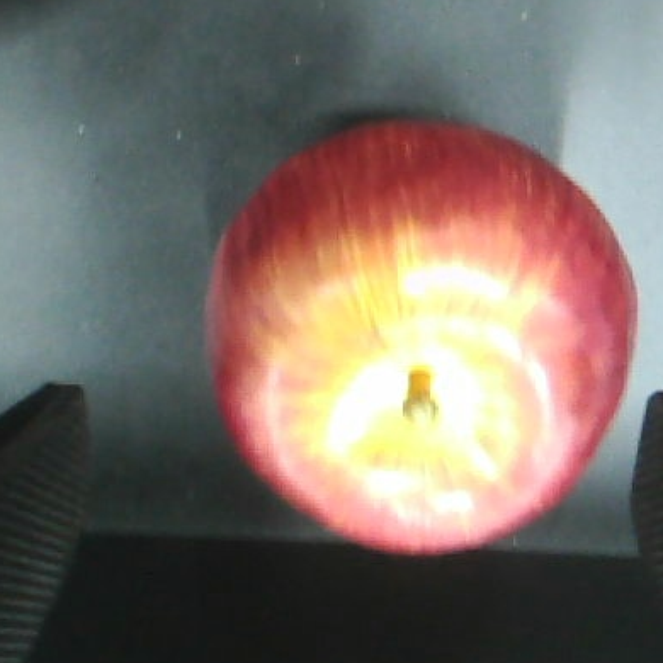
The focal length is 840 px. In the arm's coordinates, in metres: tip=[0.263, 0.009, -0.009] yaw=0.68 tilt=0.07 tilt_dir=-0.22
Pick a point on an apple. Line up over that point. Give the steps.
Apple: pixel (422, 313)
Spot straight below the gripper: (372, 383)
Offset right in the picture: about 0.007 m
Offset up in the picture: about 0.012 m
Picture right, in the arm's axes = (cos(yaw), sin(yaw)) = (cos(0.68), sin(0.68)) = (0.778, 0.629)
Picture up, in the arm's axes = (-sin(yaw), cos(yaw)) = (-0.629, 0.778)
Move = offset right * picture right + offset up * picture up = 0.007 * (0.778, 0.629) + 0.012 * (-0.629, 0.778) = (-0.002, 0.014) m
Target = tip + move = (0.263, 0.009) + (-0.002, 0.014) = (0.261, 0.023) m
Distance to move = sqrt((-0.002)^2 + 0.014^2) = 0.014 m
Lined up before the move (within 0.02 m)? 0.014 < 0.02, so yes
